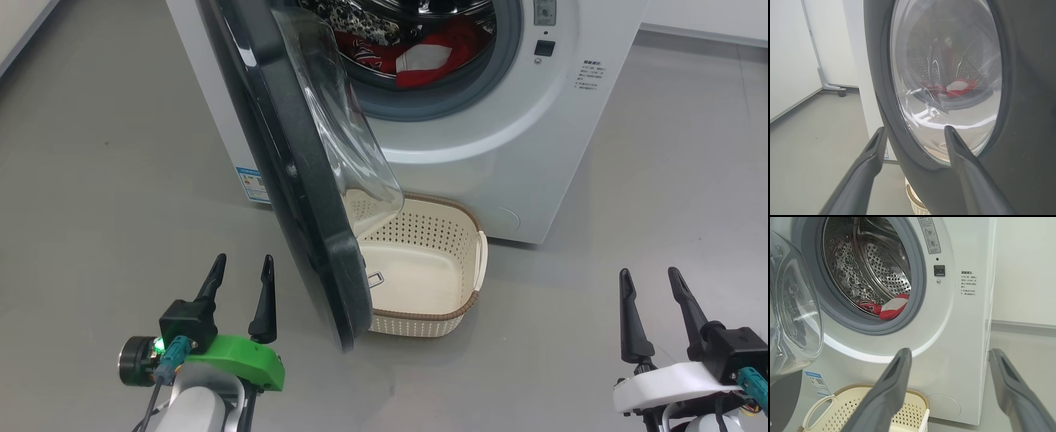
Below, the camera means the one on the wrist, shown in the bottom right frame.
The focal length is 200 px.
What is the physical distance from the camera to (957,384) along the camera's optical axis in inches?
19.36

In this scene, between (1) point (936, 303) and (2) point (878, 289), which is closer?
(1) point (936, 303)

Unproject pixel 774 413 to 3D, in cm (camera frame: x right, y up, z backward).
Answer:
(-23.0, -14.7, -34.0)

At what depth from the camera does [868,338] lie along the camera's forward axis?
551 mm

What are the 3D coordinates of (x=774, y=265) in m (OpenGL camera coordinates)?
(-0.219, 0.092, -0.360)

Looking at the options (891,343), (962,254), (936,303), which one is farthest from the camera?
(891,343)

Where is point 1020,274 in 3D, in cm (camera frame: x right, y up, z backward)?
(49.1, 23.3, -89.1)

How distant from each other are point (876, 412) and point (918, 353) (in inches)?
16.62

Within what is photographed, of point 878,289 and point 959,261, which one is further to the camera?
point 878,289

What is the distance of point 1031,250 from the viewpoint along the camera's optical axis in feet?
2.740

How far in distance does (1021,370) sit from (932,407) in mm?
457

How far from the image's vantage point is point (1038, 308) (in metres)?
0.911

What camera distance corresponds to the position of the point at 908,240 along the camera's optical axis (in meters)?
0.403

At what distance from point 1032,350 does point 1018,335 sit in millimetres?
153

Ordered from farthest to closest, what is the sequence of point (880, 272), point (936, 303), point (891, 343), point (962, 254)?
point (880, 272) → point (891, 343) → point (936, 303) → point (962, 254)

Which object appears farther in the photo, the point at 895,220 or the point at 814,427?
the point at 814,427

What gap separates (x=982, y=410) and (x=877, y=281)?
0.666 meters

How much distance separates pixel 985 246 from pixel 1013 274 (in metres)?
0.663

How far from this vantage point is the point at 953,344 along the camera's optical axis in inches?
17.40

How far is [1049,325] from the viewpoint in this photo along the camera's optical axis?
0.921 meters

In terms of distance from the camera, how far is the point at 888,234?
31.38 inches

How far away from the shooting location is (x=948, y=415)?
557 millimetres

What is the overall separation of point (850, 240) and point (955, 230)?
1.940 ft
